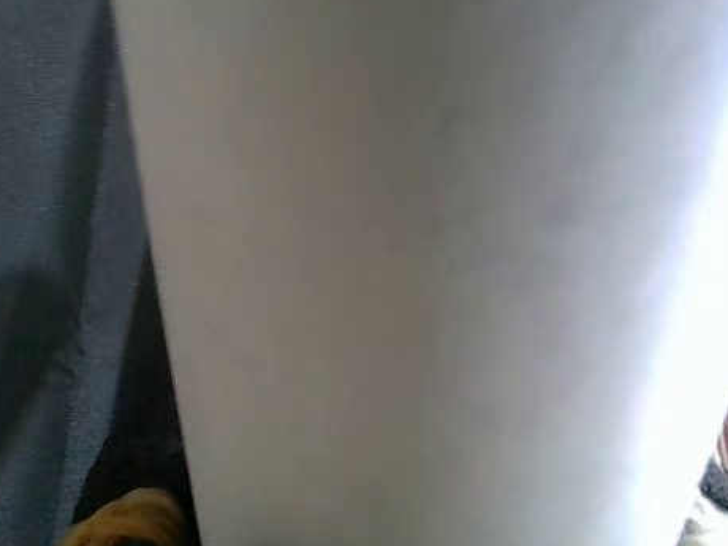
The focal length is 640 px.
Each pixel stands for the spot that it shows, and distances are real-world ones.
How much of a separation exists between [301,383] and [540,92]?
0.95 inches

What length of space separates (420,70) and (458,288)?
0.49 inches

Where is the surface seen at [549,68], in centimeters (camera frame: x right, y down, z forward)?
(1.2, -1.3, 4.1)

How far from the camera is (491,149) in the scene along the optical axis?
0.039 m

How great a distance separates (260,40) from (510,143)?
1.6 cm

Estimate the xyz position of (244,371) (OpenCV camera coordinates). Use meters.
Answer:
(-0.008, 0.007, 0.045)

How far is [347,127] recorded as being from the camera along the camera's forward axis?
0.034m

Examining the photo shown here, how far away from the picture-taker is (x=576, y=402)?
0.142 feet

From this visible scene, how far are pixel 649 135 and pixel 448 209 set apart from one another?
0.044ft

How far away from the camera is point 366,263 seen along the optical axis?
37 mm

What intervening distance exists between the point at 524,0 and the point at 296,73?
0.016 meters

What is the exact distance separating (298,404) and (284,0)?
25 mm

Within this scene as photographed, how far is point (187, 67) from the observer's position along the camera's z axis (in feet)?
0.120

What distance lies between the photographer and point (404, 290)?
3.7 centimetres

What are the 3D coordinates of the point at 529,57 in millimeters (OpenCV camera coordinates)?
(10, -13, 41)

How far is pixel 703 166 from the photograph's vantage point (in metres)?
0.038

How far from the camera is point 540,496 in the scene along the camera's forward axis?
50mm

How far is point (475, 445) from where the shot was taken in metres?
0.042
